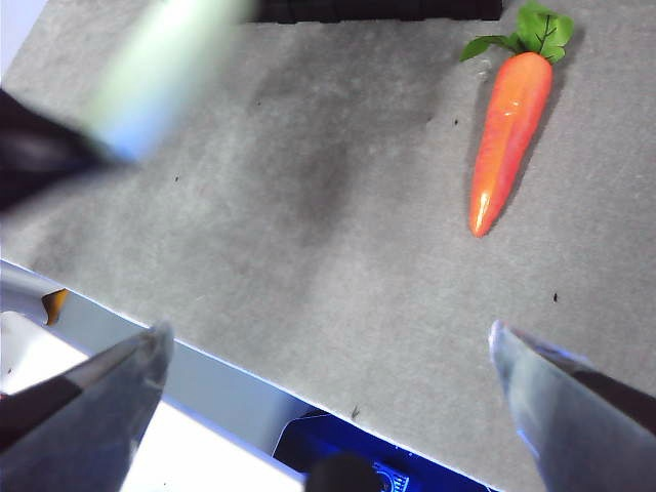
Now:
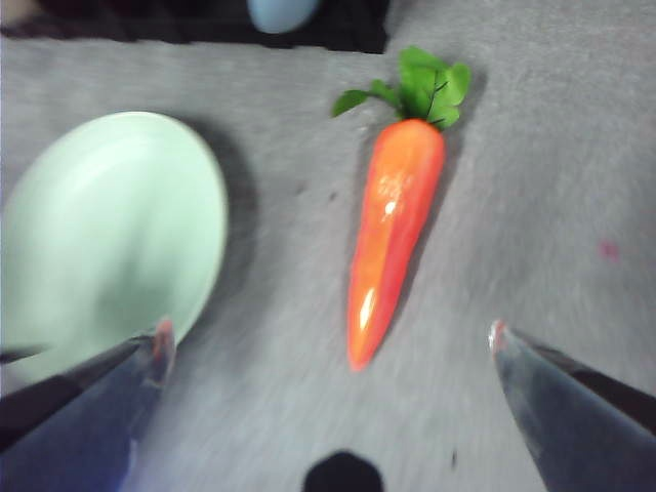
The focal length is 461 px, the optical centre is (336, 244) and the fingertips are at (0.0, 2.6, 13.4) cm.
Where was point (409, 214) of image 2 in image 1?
[524, 119]
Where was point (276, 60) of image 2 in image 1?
[410, 29]
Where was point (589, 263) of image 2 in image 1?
out of view
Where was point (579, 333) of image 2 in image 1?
out of view
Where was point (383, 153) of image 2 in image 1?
[504, 76]
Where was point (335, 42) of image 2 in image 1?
[462, 8]
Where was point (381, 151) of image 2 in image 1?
[502, 75]
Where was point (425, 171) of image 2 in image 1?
[538, 89]
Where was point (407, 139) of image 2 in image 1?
[524, 66]
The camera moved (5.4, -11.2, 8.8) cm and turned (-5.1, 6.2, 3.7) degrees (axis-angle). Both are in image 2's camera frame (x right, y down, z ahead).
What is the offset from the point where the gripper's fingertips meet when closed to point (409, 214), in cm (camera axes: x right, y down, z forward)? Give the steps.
Match in image 1: (524, 119)
Lens distortion: small
With the camera's turn undone = (524, 119) rotated by (5.1, -6.2, -3.7) degrees = (463, 69)
Parallax in y = 69 − 214 = -145 px
Pixels from centre = 69 − 244 = -175 px
Depth = (focal length × move down − pixels from centre × move ahead) / parallax = (461 × (-11.2) − (-175) × 8.8) / (-145) = (-5163.2 − (-1540)) / (-145) = -3623.2 / (-145) = 25.0 cm
Right of the camera = (x − centre x) × depth / focal length = (409 − 336) × 25.0 / 461 = 4.0 cm
Down from the camera = (y − centre y) × depth / focal length = (214 − 244) × 25.0 / 461 = -1.6 cm
Offset = (right, down, depth) − fingertips = (4.0, -1.6, 25.0) − (0.0, 2.6, 13.4) = (4.0, -4.2, 11.6) cm
Between the fingers? no
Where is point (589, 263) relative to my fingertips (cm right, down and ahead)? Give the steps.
Match in image 1: out of view, so can't triangulate
Depth by eye ≈ 24.5 cm
Right of the camera = (x − centre x) × depth / focal length = (589 − 336) × 24.5 / 461 = 13.4 cm
Down from the camera = (y − centre y) × depth / focal length = (263 − 244) × 24.5 / 461 = 1.0 cm
Offset = (right, down, depth) − fingertips = (13.4, 1.0, 24.5) − (0.0, 2.6, 13.4) = (13.4, -1.6, 11.1) cm
Between the fingers? no
